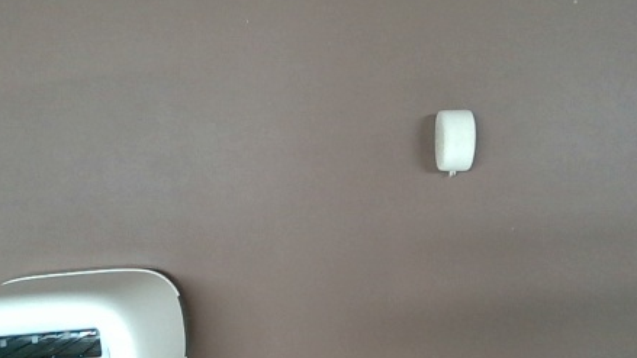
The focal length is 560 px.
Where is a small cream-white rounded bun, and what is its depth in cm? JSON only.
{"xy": [454, 126], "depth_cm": 56.5}
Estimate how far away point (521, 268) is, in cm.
61.6
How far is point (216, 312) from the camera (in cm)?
63.6
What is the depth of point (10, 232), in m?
0.638
